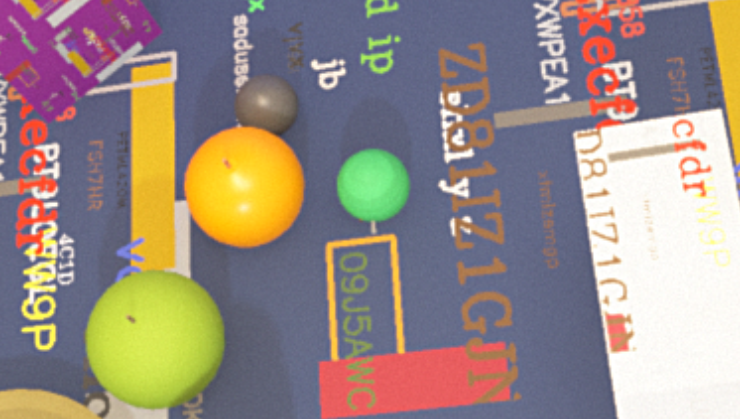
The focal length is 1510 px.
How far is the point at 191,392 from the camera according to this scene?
854 millimetres

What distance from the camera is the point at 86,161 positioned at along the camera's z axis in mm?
961

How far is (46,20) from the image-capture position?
2.942ft

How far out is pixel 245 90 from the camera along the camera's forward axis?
0.913 metres

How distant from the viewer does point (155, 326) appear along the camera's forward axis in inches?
32.81

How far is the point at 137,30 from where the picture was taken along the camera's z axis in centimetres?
96.3

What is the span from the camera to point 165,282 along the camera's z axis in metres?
0.850

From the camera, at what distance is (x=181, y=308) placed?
2.758 feet

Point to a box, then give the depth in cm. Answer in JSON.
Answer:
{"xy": [683, 330], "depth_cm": 62.6}

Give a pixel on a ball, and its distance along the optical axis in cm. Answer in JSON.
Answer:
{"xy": [373, 185], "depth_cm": 87.1}
